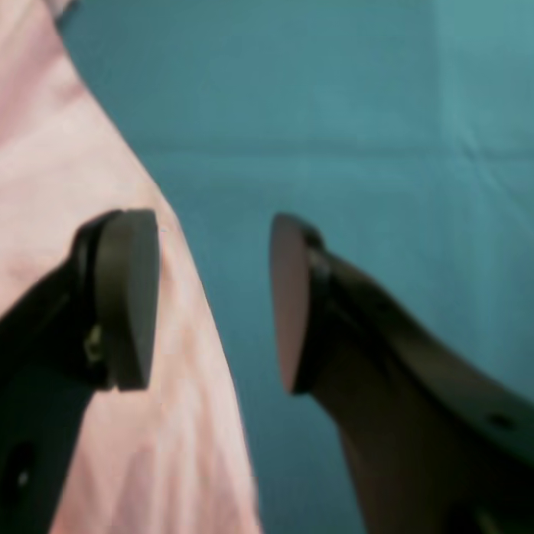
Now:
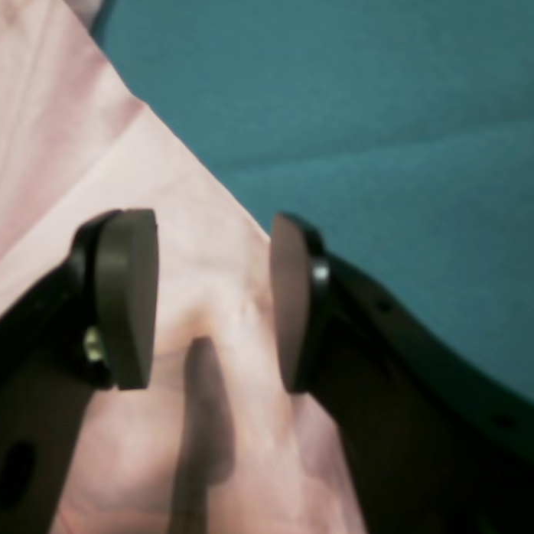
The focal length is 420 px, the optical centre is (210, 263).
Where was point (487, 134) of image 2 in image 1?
[297, 160]
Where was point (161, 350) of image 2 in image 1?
hidden
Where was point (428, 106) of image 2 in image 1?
[269, 137]
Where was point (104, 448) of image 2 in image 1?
hidden
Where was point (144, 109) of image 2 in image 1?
[86, 94]
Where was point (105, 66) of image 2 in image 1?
[63, 56]
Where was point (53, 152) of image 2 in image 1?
[7, 107]
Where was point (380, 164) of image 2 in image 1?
[237, 165]
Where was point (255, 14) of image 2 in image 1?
[176, 52]
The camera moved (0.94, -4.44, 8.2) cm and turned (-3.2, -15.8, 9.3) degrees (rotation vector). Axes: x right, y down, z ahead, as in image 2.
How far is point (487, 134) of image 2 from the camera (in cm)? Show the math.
Match in image 1: (297, 160)
Lens distortion: small
Corrected for the turn = (297, 160) rotated by (3.2, 15.8, -9.3) degrees = (408, 99)
Disparity in x = 408 - 487 = -79 px
Pixels from centre = 408 - 210 = 198 px
Depth = (focal length * move right - pixels from centre * move ahead) / disparity = (420 * 0.94 - 198 * 8.2) / (-79) = (394.8 - 1623.6) / (-79) = -1228.8 / (-79) = 15.6 cm
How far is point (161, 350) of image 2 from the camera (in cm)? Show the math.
Match in image 1: hidden, so can't triangulate
Depth by eye: about 17.8 cm
